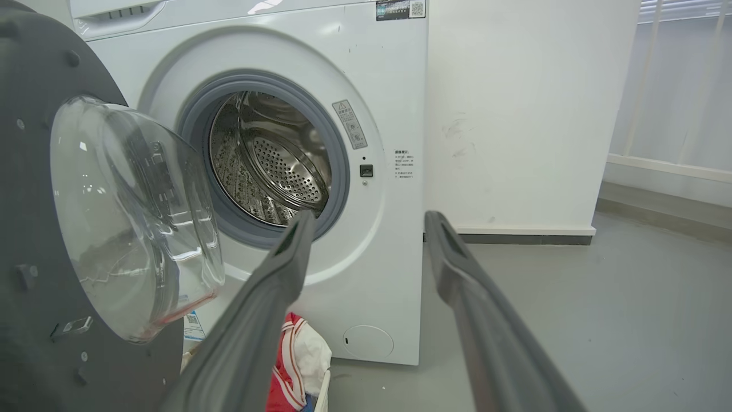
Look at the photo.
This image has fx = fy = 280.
From the camera's point of view, is the spot at x=572, y=191 more than 80 in away? Reply YES or NO.

NO

distance the spot at x=414, y=36 and the spot at x=469, y=48
Use a full sentence.

The straight-line distance between the spot at x=414, y=36 and the spot at x=469, y=48 is 24.6 in.

Is the spot at x=673, y=107 less than 100 in out from the lens? Reply YES or NO.

YES

So how far is the spot at x=356, y=245 from the spot at x=572, y=191? Use a full sentence.

A straight line from the spot at x=356, y=245 to the spot at x=572, y=191 would be 35.6 in long.

How far does the spot at x=673, y=107 sit from the spot at x=566, y=118? Use a full sentence.

The segment joining the spot at x=566, y=118 and the spot at x=673, y=107 has a length of 24.7 in.

How far away does the spot at x=356, y=245 sit from the point where this was shot? Use a full sentence.

Seen from the camera, the spot at x=356, y=245 lies at a depth of 21.5 in.

